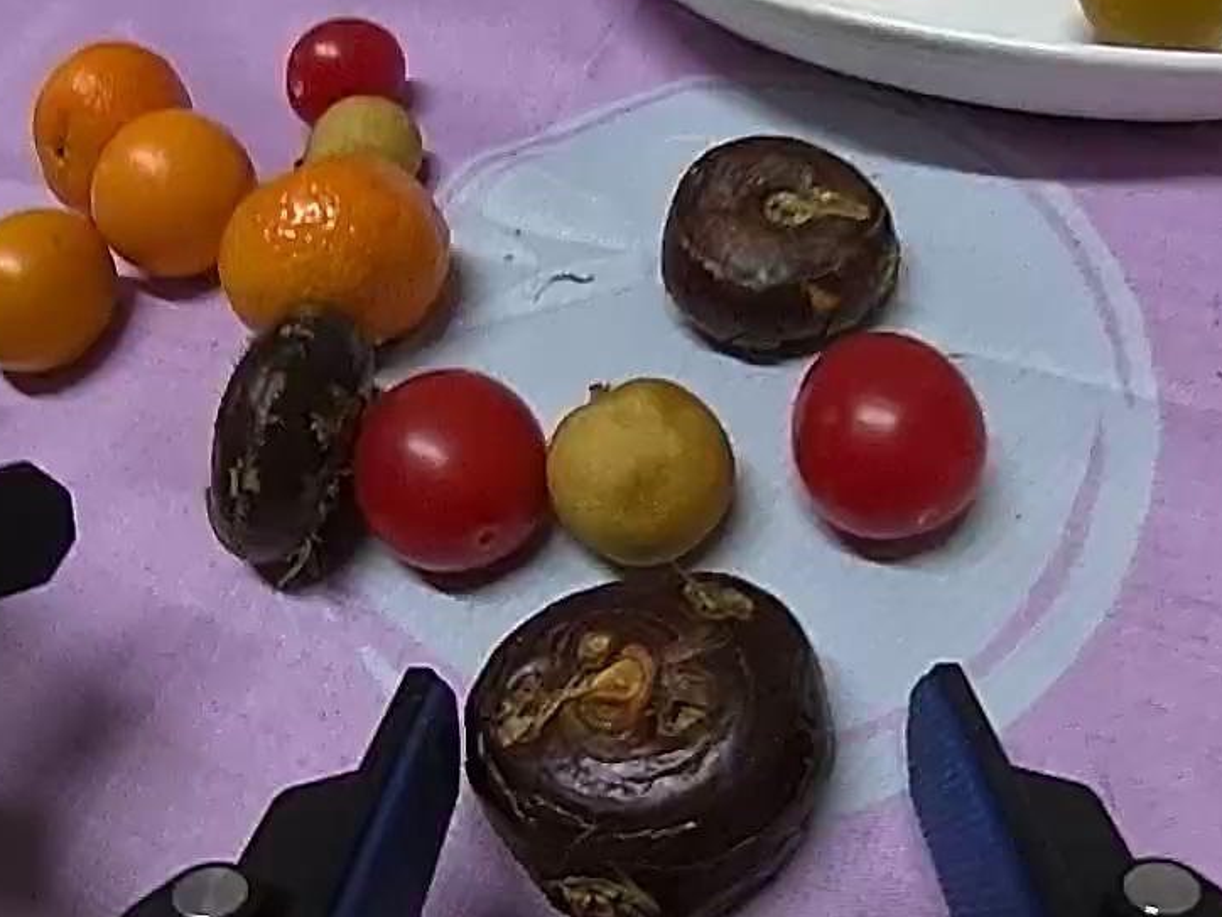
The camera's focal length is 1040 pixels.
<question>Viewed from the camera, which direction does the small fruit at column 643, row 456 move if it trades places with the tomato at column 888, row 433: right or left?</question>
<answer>right</answer>
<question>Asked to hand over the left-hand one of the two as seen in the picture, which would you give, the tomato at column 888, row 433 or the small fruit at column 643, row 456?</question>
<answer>the small fruit</answer>
